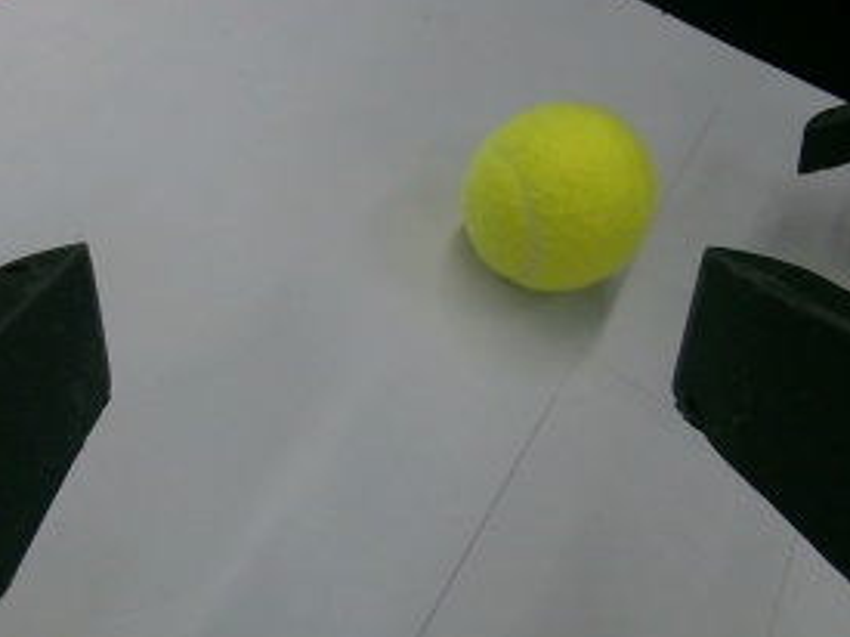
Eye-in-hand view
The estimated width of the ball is 0.06 m.
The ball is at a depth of 0.22 m.
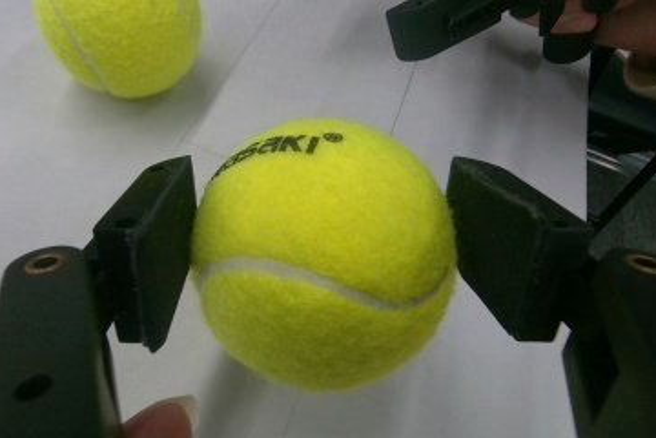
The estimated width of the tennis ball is 0.06 m.
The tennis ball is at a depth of 0.08 m.
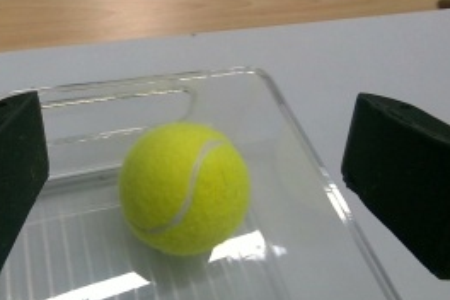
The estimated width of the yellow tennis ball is 0.06 m.
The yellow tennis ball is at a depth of 0.17 m.
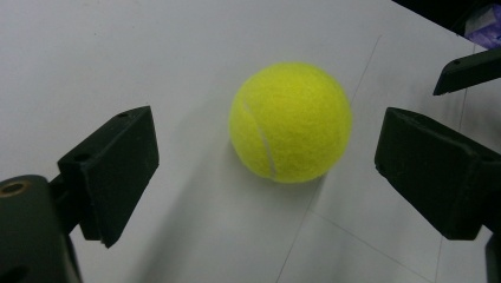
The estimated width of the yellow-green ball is 0.06 m.
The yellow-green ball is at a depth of 0.11 m.
